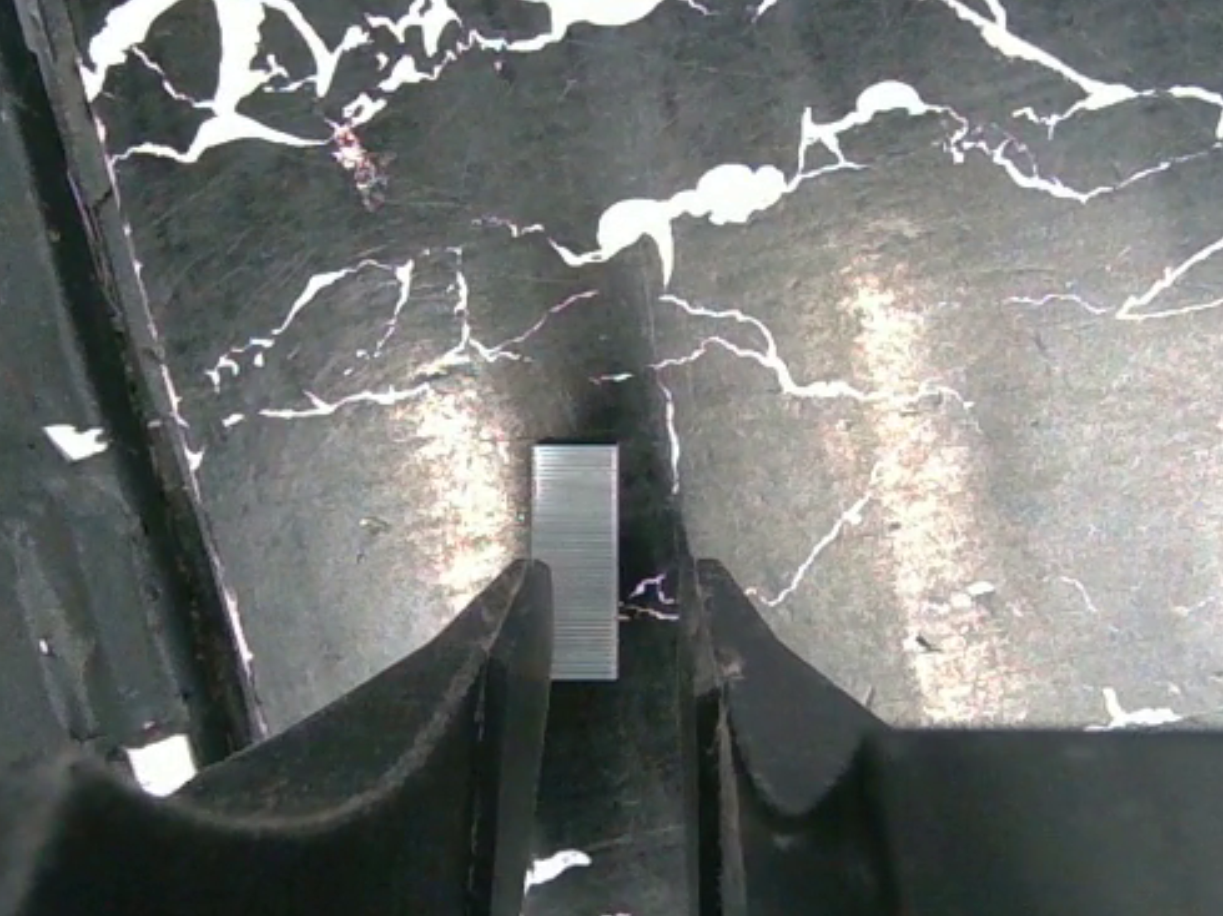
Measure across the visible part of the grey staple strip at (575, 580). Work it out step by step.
True size ≈ 3.6 cm
Endpoints: (575, 445), (575, 680)
Size in pixels = 680 − 445 = 235 px
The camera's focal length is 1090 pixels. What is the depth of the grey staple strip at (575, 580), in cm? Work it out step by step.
Distance = focal length × true size / size in pixels = 1090 × 3.6 / 235 = 16.7 cm
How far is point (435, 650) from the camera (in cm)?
10.7
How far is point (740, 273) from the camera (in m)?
0.16
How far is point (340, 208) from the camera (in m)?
0.16
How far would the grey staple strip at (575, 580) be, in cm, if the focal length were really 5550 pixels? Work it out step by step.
Distance = focal length × true size / size in pixels = 5550 × 3.6 / 235 = 85.0 cm
